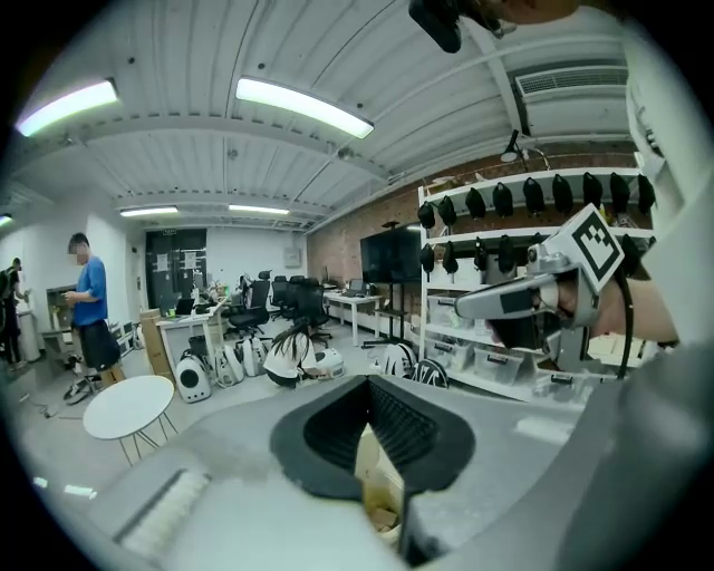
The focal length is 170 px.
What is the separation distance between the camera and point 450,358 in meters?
1.41

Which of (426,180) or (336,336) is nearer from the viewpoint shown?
(426,180)

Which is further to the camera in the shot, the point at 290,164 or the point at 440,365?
the point at 290,164

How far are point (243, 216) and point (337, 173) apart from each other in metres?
2.61

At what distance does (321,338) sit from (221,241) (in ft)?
12.39

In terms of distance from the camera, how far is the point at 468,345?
52.55 inches

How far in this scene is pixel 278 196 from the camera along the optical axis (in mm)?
3171

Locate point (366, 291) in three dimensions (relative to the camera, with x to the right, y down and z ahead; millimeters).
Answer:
(105, 59, 2875)

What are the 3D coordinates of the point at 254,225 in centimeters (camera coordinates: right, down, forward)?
(-286.2, -169.9, 399.7)

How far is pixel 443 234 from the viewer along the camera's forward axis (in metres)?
1.81

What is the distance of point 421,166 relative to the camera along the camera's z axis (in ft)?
6.29

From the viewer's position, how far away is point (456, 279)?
51.79 inches

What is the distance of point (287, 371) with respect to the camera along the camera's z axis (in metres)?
1.34

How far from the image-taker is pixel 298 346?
1.45 m

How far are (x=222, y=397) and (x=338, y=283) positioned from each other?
3.03 meters

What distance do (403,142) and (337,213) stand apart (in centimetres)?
206.2

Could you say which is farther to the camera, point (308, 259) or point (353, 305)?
point (308, 259)

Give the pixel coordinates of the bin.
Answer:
[375,481]
